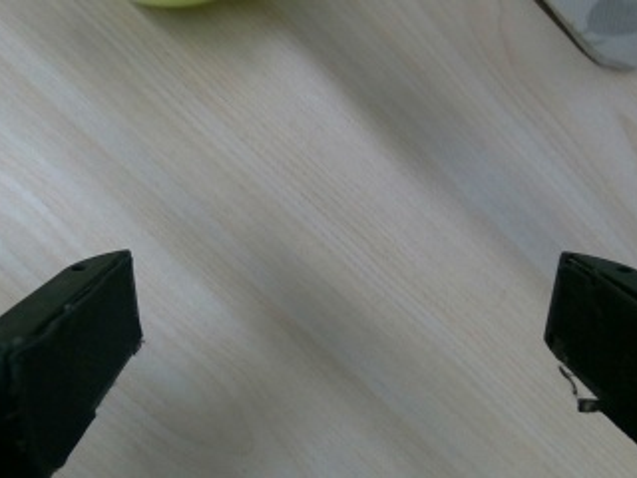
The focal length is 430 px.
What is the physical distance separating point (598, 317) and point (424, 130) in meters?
0.106

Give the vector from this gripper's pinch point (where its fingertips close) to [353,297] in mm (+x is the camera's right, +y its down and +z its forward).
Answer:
(8, 16, 53)

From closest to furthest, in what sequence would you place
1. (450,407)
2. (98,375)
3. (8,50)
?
(98,375) → (8,50) → (450,407)

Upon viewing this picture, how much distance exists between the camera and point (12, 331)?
0.195 feet

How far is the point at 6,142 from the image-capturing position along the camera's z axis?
14.6cm

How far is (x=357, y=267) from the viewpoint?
165 millimetres

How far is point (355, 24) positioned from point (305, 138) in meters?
0.046

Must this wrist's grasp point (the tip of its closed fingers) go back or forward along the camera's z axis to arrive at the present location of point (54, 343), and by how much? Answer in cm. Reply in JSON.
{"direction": "back", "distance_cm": 5.0}

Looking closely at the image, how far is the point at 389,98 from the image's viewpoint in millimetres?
164

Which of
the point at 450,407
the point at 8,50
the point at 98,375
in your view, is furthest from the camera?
the point at 450,407

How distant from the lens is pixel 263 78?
15.7 centimetres

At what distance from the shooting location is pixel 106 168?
151 mm

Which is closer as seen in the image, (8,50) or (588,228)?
(8,50)

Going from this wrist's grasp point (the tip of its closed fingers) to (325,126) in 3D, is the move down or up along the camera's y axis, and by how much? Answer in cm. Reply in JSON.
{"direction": "up", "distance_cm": 4.8}

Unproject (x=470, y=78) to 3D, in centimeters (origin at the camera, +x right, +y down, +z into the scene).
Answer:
(5.9, -6.2, 16.9)

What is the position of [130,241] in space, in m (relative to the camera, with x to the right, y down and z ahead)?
(-0.068, 0.001, 0.153)

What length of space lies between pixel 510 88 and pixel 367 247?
3.32 inches

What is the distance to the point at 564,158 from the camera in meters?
0.175

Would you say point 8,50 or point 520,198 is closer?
point 8,50

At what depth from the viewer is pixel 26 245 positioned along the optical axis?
0.486 feet

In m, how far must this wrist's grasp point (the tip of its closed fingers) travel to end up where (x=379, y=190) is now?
0.061

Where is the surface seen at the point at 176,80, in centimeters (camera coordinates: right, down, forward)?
(-5.1, -5.7, 15.3)

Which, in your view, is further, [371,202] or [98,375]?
[371,202]

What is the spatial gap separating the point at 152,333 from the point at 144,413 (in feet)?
0.098

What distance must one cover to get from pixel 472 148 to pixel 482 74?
29mm

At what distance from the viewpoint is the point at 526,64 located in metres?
0.172

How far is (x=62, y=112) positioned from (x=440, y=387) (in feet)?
0.570
